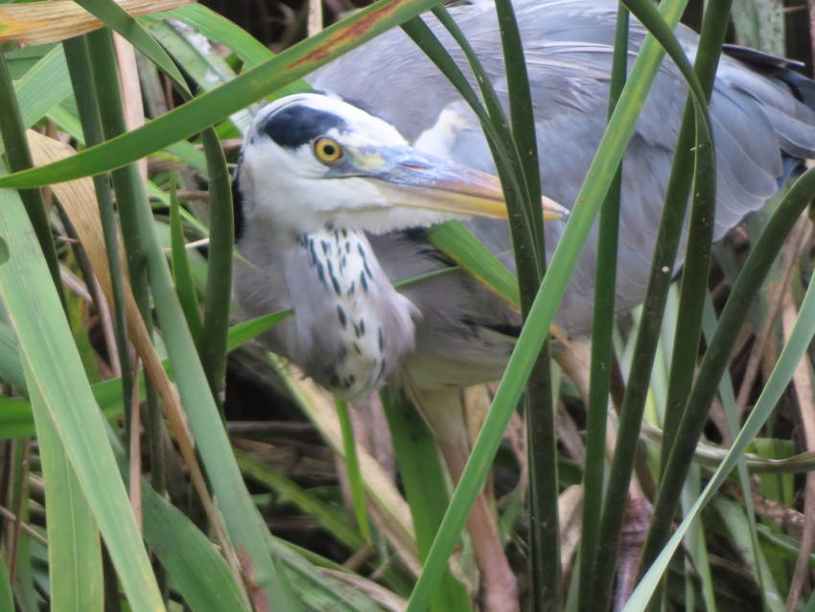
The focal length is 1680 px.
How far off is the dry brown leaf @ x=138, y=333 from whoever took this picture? Measured from the camera, the dry brown leaf @ x=138, y=333 is 769 mm away.
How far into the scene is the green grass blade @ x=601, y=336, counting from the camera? The green grass blade @ x=601, y=336 appears at a camera distance of 809 mm.
